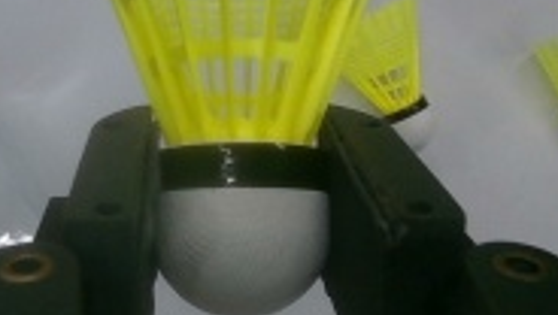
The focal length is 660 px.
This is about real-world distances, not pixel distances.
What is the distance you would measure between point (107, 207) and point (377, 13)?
29.8cm

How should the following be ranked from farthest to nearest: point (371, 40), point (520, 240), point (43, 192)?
point (520, 240)
point (371, 40)
point (43, 192)

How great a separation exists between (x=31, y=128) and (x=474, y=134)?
25.8 centimetres

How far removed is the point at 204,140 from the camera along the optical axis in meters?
0.09

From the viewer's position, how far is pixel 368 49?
364 millimetres

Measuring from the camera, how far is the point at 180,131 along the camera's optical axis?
0.307 ft

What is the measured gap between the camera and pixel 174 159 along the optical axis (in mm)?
91

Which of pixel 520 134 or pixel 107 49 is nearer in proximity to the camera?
pixel 107 49

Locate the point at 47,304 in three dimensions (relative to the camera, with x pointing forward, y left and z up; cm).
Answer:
(6.3, 2.3, -1.5)

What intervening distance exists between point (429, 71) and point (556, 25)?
104 millimetres

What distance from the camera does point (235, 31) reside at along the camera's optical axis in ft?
0.30

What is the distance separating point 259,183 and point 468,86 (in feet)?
1.18

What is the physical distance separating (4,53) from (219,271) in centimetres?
30.2

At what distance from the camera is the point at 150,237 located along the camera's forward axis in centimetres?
8.1

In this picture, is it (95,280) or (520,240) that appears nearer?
(95,280)

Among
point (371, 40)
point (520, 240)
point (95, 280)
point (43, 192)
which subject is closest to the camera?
point (95, 280)

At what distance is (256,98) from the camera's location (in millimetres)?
94

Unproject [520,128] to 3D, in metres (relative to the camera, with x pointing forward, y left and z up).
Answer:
(0.425, -0.143, 0.018)

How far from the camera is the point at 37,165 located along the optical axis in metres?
0.33

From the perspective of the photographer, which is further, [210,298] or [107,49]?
[107,49]

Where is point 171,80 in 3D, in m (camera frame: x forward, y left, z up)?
(0.092, 0.015, 0.011)

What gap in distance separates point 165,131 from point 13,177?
10.17 inches

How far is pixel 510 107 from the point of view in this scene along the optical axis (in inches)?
16.89
